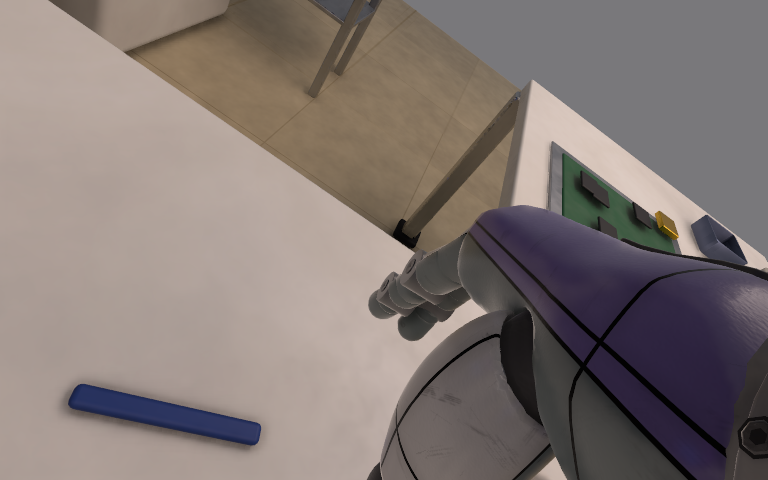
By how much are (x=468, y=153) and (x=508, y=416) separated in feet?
5.041

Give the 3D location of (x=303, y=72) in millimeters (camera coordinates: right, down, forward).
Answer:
(-377, -785, 2236)

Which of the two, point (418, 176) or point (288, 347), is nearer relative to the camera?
point (288, 347)

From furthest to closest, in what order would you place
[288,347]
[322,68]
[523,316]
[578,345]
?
[322,68] > [288,347] > [523,316] > [578,345]

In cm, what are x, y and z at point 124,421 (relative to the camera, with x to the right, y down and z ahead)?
(-19.1, 13.3, 35.1)

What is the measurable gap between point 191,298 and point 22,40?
35.8cm

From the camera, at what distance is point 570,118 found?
137.4 centimetres

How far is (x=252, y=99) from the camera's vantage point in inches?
75.21

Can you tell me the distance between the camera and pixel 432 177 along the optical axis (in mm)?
2250

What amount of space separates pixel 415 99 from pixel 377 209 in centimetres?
104.8

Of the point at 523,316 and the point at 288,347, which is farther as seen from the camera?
the point at 288,347

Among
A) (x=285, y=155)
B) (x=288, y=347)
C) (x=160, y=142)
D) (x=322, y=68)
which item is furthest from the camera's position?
(x=322, y=68)

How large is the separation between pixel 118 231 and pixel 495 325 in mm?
441

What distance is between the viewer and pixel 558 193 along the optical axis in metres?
0.984

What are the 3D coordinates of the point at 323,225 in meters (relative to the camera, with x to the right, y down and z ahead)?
(-0.074, -0.018, 0.584)

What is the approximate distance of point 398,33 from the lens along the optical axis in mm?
3149

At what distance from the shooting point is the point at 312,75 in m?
2.261

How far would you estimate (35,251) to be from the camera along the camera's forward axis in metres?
0.392

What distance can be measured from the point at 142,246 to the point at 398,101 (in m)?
2.255

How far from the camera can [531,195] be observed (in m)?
0.932

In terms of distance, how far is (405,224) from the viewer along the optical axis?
182.8 centimetres

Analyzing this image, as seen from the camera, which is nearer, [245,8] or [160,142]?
[160,142]

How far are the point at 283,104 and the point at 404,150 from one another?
23.73 inches
